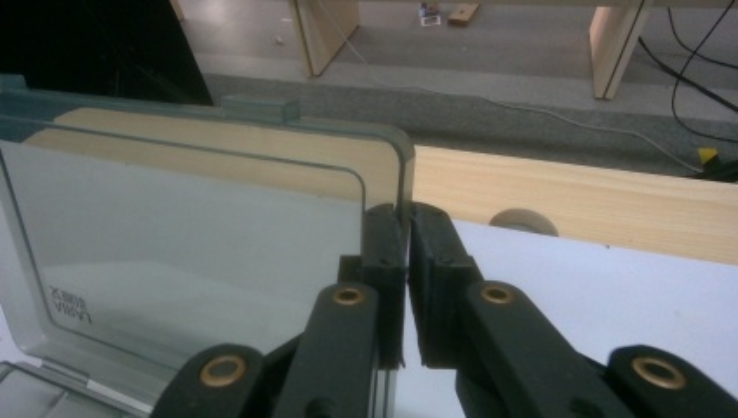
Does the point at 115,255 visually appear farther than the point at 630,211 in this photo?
No

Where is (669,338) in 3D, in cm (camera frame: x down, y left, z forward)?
(7.0, -16.2, 20.2)

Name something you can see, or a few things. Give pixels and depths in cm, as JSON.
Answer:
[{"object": "lid", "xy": [199, 229], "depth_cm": 17.6}]

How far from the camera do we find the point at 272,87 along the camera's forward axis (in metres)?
1.735

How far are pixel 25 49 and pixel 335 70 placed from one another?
1.104 metres

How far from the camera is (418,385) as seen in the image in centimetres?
20.0

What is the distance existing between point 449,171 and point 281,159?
0.219 m

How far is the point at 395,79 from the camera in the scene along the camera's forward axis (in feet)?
5.557

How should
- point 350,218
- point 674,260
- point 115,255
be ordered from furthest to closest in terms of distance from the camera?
1. point 674,260
2. point 115,255
3. point 350,218

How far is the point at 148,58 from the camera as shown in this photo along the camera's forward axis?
126.9 centimetres

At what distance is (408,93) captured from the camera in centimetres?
160.8

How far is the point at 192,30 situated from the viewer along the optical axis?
225.6cm

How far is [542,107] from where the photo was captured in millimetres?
1461

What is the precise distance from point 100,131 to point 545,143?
1.378 m

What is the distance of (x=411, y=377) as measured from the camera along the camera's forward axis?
0.203 meters

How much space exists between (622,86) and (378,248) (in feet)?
5.823

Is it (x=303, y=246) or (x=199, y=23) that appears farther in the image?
(x=199, y=23)

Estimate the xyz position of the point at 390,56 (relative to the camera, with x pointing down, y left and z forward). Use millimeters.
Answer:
(-740, -108, 1832)
